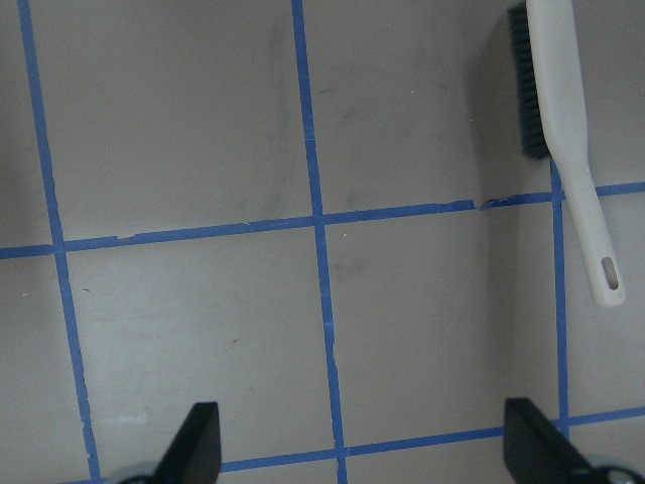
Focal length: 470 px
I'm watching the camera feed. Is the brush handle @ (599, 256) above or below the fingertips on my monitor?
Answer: above
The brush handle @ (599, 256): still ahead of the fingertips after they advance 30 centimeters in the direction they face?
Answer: nope
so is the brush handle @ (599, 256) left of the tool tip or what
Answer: nope
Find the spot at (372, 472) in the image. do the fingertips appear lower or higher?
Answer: higher
